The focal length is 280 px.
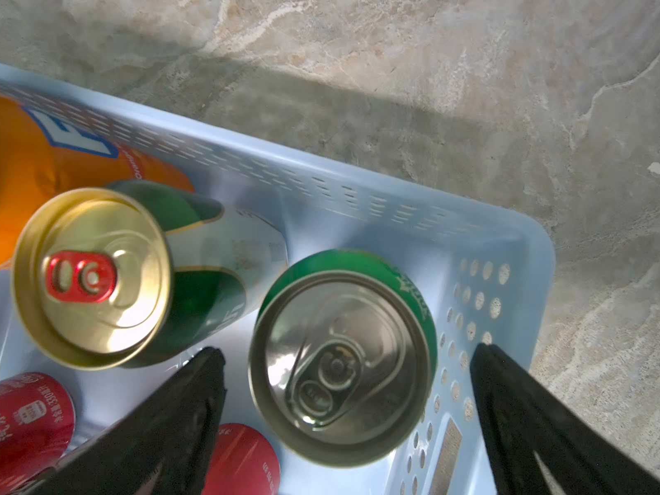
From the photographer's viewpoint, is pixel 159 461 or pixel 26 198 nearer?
pixel 159 461

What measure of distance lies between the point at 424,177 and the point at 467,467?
0.16m

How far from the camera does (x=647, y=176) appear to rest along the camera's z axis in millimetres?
183

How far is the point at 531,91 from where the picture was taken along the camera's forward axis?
7.70 inches

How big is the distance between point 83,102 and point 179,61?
136mm

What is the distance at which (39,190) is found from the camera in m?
0.11

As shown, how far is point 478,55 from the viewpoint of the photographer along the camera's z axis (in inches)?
7.93

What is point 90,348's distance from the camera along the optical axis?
0.305 feet

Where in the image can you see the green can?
[342,368]

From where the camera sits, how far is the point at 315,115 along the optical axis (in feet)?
0.69

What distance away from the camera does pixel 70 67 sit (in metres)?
0.23

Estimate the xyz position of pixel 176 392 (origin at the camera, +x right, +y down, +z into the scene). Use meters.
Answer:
(-0.037, 0.033, 0.070)

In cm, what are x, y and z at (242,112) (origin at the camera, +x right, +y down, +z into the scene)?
(-6.6, -9.6, 21.5)

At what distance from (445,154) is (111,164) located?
7.82 inches

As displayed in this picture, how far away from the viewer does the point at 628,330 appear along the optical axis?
0.18 metres

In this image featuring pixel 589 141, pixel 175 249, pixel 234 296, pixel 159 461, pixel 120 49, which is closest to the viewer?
pixel 159 461

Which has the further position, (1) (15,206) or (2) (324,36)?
(2) (324,36)

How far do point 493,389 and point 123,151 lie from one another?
18.6cm
